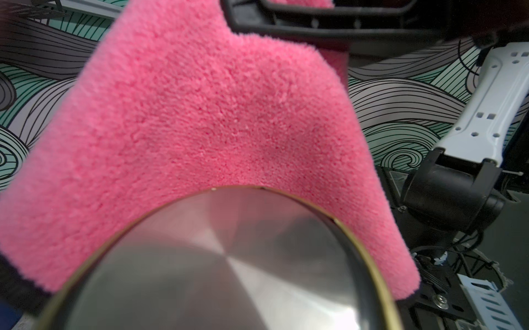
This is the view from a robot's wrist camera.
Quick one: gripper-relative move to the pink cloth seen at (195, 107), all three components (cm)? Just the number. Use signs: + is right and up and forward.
[-2.4, +7.6, +0.8]
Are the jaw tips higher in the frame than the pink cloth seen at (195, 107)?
no
